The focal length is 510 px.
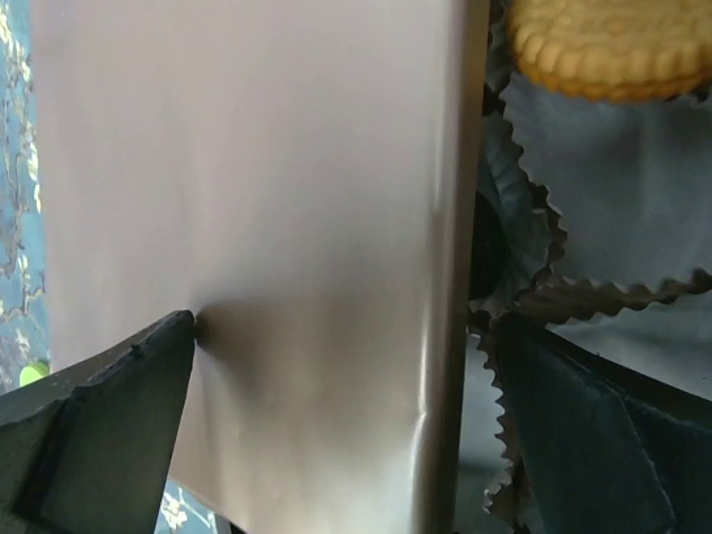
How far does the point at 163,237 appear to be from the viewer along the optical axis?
6.02 inches

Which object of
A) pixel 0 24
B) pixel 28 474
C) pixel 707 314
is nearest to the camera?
pixel 28 474

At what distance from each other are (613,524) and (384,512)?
46 millimetres

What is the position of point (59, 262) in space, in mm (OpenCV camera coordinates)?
(-121, -2, 207)

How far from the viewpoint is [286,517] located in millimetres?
132

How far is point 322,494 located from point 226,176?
82 millimetres

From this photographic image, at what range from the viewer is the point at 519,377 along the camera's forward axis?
0.13m

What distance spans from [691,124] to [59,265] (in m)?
0.22

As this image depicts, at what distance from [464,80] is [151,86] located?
0.328 feet

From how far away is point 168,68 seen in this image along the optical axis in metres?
0.14

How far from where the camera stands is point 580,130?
133 millimetres

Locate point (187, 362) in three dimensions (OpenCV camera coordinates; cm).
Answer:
(-4.4, 2.5, 13.3)

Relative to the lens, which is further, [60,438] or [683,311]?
[683,311]

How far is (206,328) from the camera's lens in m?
0.14

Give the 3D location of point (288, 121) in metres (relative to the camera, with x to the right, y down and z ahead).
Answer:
(-0.015, -0.033, 0.115)

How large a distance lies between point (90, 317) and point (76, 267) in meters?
0.02

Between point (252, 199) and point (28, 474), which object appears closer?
point (28, 474)

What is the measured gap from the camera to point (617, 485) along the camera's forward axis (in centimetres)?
8.3

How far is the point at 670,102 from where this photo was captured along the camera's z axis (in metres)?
0.12

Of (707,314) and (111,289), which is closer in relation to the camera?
(707,314)

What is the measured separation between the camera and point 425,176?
0.312 ft

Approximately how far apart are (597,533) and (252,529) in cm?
9.2

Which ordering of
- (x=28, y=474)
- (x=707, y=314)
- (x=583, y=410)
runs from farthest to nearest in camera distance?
1. (x=707, y=314)
2. (x=583, y=410)
3. (x=28, y=474)
